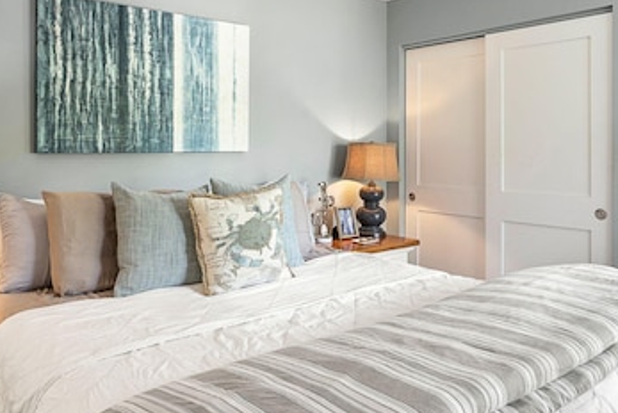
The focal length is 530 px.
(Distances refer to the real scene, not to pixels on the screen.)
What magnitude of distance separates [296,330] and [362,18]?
9.27 ft

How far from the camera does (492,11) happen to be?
341 cm

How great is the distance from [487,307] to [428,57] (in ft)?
8.82

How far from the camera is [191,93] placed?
9.51 feet

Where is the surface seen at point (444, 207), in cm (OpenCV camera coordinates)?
(97, -1, 391)

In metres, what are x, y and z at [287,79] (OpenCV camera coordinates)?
(-0.15, -0.84, 3.41)

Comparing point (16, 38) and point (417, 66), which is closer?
point (16, 38)

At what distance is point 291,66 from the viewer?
342 centimetres

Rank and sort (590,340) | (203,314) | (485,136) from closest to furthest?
(590,340) < (203,314) < (485,136)

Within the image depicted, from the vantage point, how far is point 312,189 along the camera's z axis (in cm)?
360

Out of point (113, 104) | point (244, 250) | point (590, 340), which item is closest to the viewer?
point (590, 340)

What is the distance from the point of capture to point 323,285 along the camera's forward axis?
226 cm

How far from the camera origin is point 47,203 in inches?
83.0

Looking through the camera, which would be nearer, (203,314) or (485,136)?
(203,314)

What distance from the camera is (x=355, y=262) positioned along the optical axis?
8.71 ft

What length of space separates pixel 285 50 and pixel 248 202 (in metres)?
1.49

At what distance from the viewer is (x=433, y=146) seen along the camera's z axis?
394cm

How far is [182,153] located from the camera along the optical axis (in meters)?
2.93

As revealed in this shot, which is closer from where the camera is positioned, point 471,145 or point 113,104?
point 113,104

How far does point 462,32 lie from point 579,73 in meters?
0.82

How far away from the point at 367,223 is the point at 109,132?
1.75 metres

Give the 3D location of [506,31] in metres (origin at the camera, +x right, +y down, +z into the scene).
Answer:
(1.26, -1.13, 3.38)

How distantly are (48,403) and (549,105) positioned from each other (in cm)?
305
